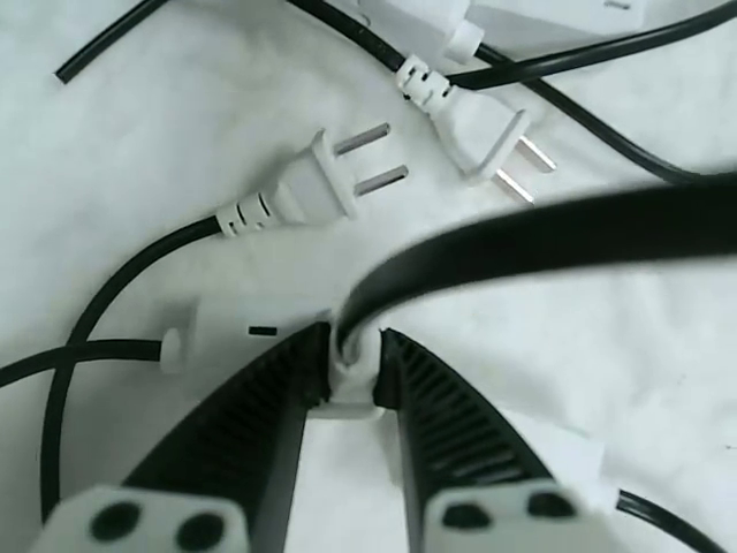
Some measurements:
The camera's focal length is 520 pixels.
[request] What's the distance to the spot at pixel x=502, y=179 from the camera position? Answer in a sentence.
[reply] Seen from the camera, the spot at pixel x=502, y=179 lies at a depth of 15.0 cm.
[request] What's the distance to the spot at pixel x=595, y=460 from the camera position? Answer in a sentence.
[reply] Seen from the camera, the spot at pixel x=595, y=460 lies at a depth of 14.5 cm.
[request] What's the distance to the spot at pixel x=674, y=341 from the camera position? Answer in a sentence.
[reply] Seen from the camera, the spot at pixel x=674, y=341 lies at a depth of 14.9 cm.
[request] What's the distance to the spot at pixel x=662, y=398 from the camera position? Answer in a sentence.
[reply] Seen from the camera, the spot at pixel x=662, y=398 lies at a depth of 14.8 cm.
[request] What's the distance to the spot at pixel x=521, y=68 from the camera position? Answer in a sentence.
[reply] Seen from the camera, the spot at pixel x=521, y=68 lies at a depth of 14.6 cm.
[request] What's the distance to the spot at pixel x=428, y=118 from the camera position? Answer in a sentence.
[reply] Seen from the camera, the spot at pixel x=428, y=118 lies at a depth of 15.1 cm.
